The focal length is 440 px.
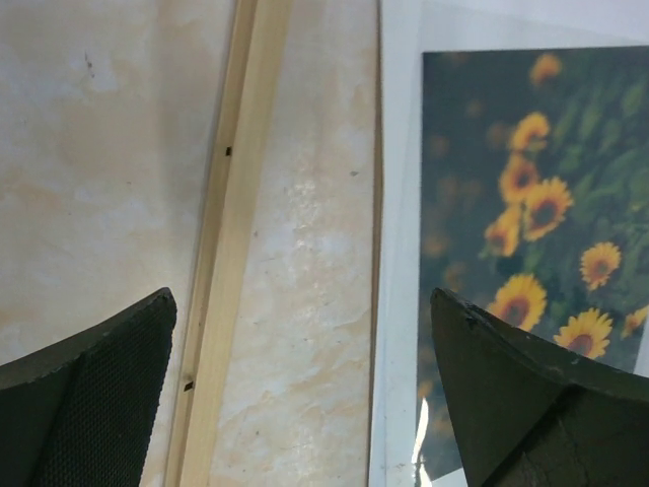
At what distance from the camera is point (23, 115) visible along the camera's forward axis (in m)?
0.17

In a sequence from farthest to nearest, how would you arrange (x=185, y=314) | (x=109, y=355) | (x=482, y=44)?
1. (x=482, y=44)
2. (x=185, y=314)
3. (x=109, y=355)

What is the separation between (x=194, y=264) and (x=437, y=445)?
23.5 cm

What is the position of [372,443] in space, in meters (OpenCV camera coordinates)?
(0.033, 0.138, 0.303)

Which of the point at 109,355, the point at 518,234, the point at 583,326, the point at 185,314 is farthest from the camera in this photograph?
the point at 583,326

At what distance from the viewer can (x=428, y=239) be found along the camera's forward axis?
0.28 metres

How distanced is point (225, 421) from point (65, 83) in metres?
0.19

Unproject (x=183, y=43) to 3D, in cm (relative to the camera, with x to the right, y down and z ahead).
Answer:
(-6.3, -8.9, 19.1)

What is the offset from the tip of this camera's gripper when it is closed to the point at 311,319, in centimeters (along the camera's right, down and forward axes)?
(0.0, 2.5, 10.7)

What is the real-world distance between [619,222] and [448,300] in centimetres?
29.4

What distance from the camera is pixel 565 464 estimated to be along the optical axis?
7.6 cm

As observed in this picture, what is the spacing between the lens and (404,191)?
0.26 m

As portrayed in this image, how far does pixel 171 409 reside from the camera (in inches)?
9.22

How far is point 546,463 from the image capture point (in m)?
0.08

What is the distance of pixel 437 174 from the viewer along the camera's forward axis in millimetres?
266

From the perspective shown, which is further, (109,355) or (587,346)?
(587,346)

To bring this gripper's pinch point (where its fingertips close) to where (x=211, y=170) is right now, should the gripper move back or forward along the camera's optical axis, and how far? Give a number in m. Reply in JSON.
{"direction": "forward", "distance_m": 0.061}

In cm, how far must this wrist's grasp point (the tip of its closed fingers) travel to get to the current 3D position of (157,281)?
9.9

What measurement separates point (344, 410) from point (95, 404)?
220mm

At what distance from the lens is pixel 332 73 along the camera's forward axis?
0.22 metres

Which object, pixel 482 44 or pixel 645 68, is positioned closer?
pixel 482 44

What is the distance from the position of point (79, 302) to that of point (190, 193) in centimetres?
7.3

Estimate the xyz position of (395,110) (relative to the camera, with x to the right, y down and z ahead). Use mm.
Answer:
(39, -74, 243)

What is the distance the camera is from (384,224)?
0.26 m

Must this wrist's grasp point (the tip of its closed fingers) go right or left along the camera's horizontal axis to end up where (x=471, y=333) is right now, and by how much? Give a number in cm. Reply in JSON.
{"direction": "right", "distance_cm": 4.5}

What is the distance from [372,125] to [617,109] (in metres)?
0.20

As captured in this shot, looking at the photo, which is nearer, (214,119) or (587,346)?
(214,119)
